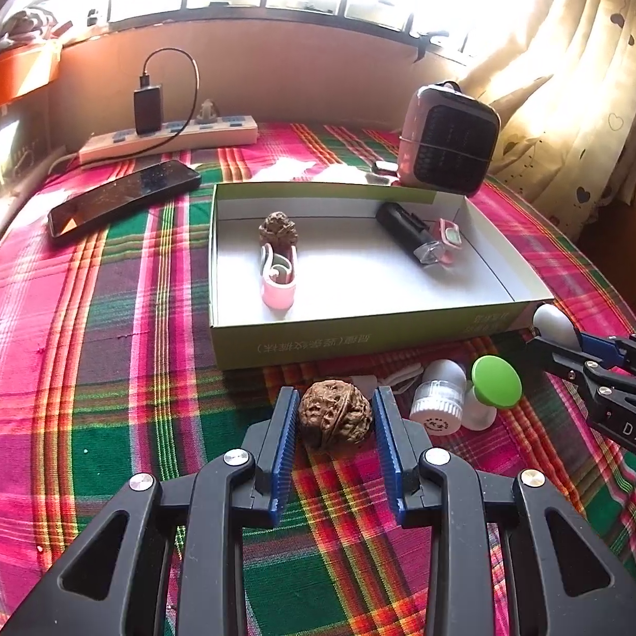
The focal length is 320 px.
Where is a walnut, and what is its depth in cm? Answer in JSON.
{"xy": [335, 414], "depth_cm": 10.3}
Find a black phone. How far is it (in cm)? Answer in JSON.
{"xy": [128, 195], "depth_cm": 23.8}
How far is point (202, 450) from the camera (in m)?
0.13
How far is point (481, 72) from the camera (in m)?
0.44
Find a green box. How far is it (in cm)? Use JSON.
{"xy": [364, 297], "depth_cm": 21.4}
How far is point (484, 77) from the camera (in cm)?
44.1
